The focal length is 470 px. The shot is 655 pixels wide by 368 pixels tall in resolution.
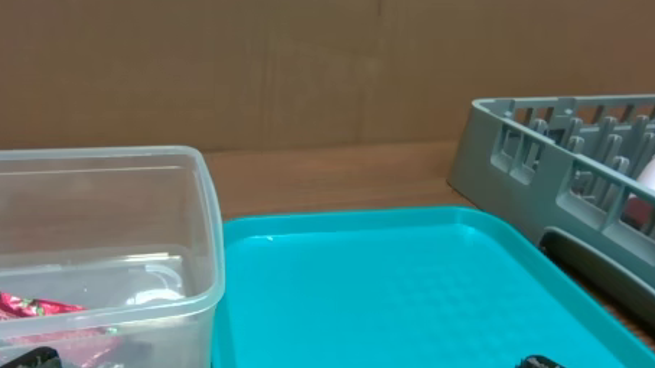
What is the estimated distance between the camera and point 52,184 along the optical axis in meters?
0.330

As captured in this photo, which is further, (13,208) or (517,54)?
(517,54)

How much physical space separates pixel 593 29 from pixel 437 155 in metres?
0.310

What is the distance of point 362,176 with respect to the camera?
0.585m

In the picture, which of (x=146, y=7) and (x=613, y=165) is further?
(x=613, y=165)

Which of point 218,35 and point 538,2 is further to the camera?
point 538,2

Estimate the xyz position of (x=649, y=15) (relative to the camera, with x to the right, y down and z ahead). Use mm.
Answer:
(487, -255, 758)

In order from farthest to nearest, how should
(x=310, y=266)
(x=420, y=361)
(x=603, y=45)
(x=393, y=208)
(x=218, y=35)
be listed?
(x=603, y=45) → (x=218, y=35) → (x=393, y=208) → (x=310, y=266) → (x=420, y=361)

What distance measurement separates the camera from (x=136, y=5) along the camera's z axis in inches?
20.01

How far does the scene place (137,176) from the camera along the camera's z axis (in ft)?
1.131

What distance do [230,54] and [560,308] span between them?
0.439 m

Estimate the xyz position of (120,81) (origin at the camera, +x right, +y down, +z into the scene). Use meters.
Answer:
(-0.243, -0.120, 0.538)

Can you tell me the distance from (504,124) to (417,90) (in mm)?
185

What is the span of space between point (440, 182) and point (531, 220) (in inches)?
5.30

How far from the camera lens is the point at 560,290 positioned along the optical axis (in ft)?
1.337

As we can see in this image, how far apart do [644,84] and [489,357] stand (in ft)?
2.290

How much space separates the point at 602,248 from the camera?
0.417 meters

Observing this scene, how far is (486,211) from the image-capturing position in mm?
537

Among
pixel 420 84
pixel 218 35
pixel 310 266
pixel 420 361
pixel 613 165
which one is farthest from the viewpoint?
pixel 420 84

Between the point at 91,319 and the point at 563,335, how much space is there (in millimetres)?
334

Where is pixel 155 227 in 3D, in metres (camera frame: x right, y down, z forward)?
(-0.141, 0.035, 0.372)

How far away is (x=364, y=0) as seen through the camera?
23.39 inches

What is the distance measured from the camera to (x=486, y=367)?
325 millimetres
